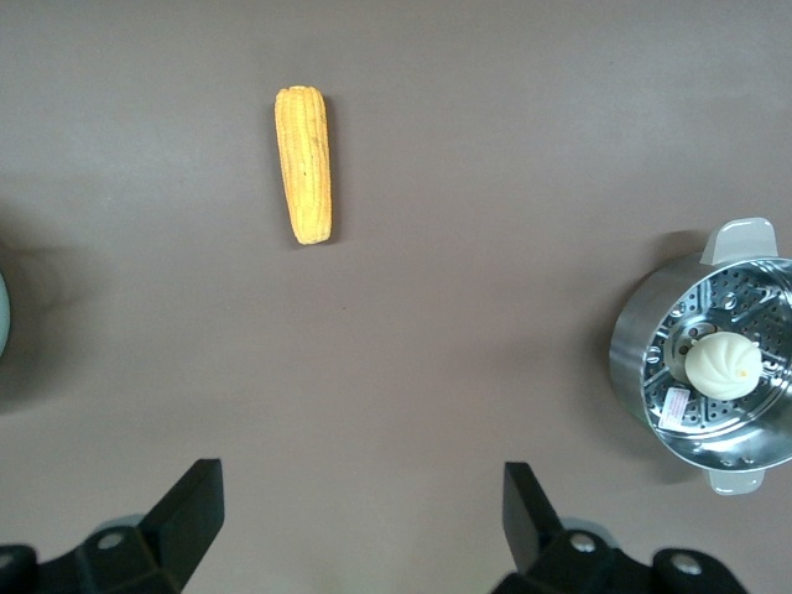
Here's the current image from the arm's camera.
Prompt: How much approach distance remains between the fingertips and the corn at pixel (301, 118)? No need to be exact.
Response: 13 in

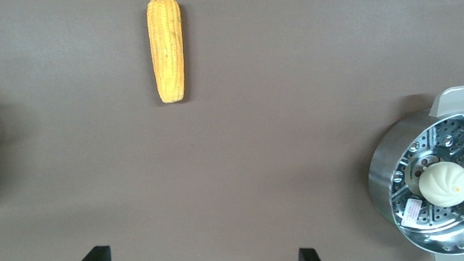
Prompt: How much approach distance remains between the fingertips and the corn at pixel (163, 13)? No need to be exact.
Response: 13 in

